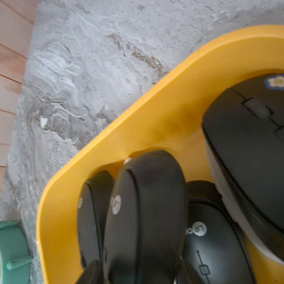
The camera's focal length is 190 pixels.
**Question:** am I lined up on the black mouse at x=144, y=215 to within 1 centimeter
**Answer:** no

